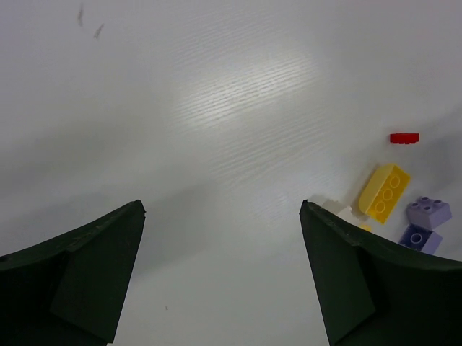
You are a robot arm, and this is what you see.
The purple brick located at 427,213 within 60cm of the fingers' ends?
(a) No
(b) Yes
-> b
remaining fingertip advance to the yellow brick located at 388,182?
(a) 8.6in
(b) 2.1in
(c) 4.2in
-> c
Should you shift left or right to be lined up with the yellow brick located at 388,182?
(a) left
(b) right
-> b
